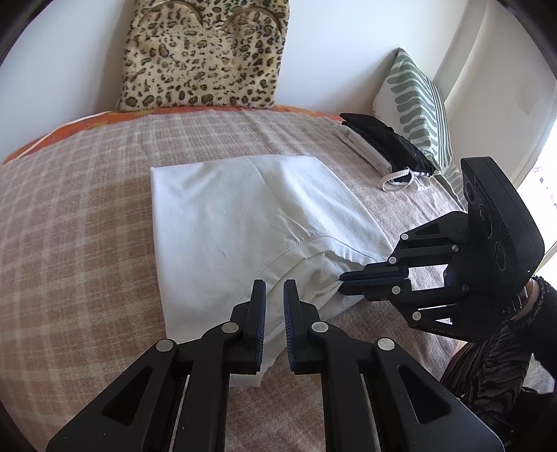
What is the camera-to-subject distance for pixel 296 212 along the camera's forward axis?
189 mm

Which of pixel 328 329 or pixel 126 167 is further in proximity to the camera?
pixel 126 167

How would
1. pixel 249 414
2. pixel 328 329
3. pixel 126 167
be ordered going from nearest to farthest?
pixel 328 329 → pixel 249 414 → pixel 126 167

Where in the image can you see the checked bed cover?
(69, 243)

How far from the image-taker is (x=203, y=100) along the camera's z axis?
37.3 cm

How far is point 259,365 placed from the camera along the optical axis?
2.60 inches

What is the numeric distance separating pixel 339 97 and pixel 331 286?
0.774 metres

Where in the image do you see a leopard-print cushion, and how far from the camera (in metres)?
(205,52), 0.315 metres

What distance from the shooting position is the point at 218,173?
0.202m

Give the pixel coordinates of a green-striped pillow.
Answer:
(417, 104)

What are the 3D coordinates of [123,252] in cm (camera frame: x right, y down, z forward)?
(-13.1, 1.9, 15.2)

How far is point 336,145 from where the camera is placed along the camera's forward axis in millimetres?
416

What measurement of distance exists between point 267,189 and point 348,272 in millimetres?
106

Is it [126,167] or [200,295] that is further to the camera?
[126,167]

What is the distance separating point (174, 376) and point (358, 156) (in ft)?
1.540

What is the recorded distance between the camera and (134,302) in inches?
5.18

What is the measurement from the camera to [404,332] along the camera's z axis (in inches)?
7.02

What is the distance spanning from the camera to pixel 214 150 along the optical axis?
27.8 centimetres

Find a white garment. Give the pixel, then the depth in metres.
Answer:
(243, 222), 0.178 metres

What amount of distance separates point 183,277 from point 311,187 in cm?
15.6

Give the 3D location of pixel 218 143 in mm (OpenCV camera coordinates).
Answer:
(-83, -129, 293)
